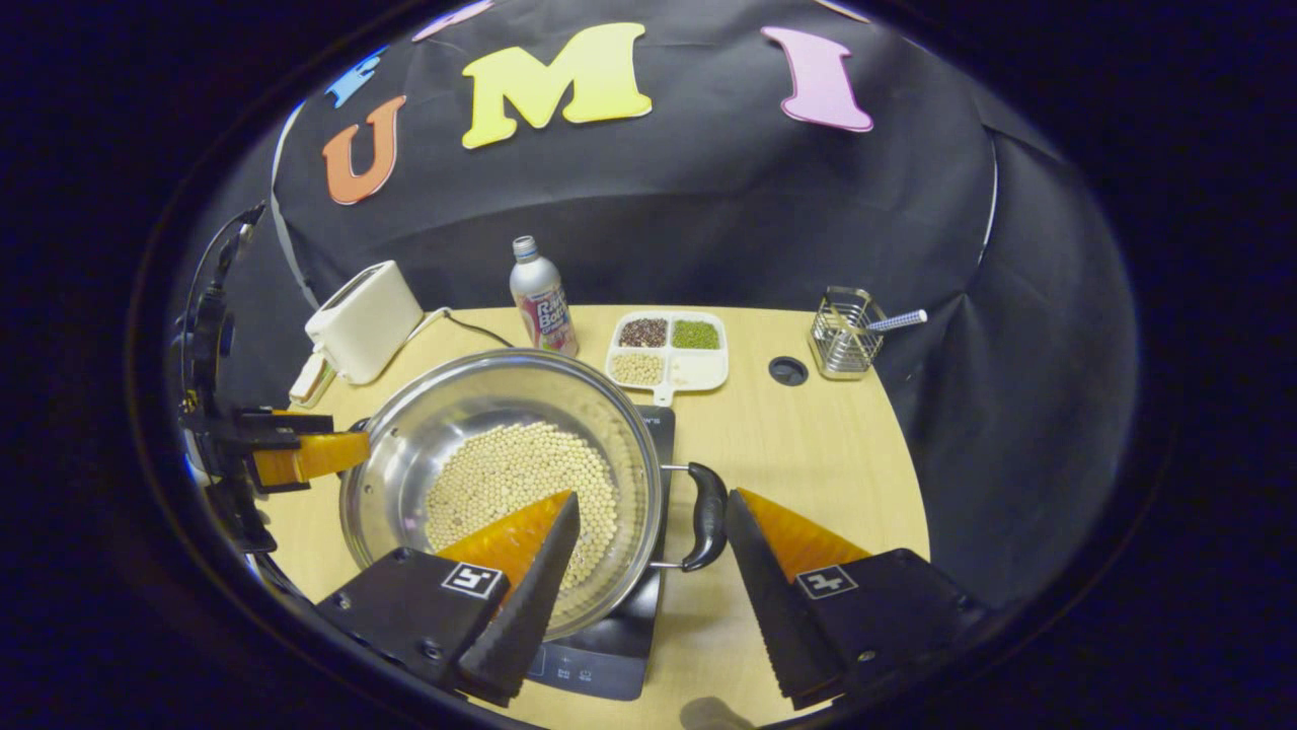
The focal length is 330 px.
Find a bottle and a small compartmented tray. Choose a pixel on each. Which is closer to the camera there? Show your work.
Bottle: pixel (533, 280), depth: about 34.3 cm
Small compartmented tray: pixel (691, 368), depth: about 39.6 cm
Compare the depths: 34.3 < 39.6
Closer to the camera: bottle
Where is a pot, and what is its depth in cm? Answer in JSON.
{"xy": [492, 388], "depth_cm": 27.4}
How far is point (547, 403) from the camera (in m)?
0.275
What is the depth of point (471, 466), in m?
0.252
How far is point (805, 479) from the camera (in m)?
0.283
